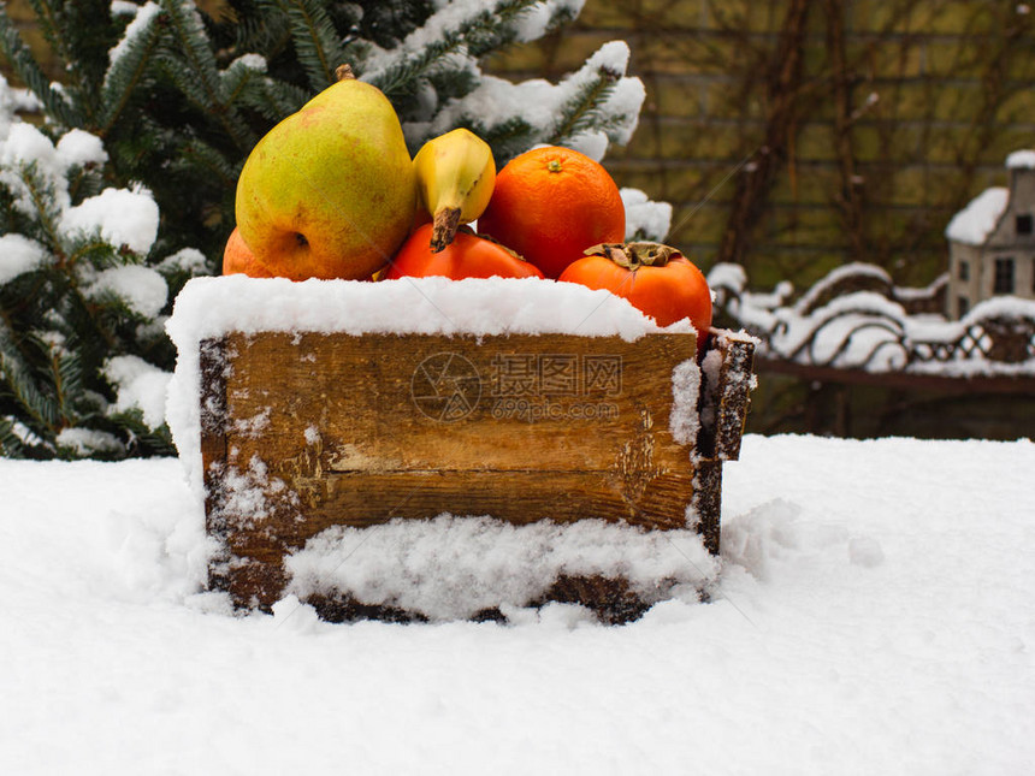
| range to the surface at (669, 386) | 60.2cm. |
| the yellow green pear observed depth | 61.9cm. |
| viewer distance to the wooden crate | 60.1cm. |
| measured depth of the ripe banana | 61.8cm. |
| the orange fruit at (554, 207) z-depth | 66.0cm. |
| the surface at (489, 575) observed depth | 59.8cm. |
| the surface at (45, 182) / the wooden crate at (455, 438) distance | 40.0cm. |
